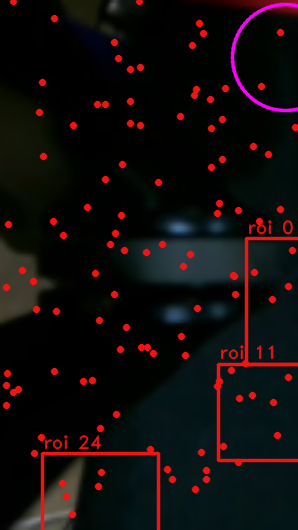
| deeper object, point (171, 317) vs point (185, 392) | Point (185, 392). |
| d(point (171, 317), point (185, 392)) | 7.4 cm. |
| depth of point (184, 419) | 15.2 cm. |
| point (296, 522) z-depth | 13.2 cm. |
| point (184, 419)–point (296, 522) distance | 3.9 cm. |
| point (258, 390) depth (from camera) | 15.0 cm. |
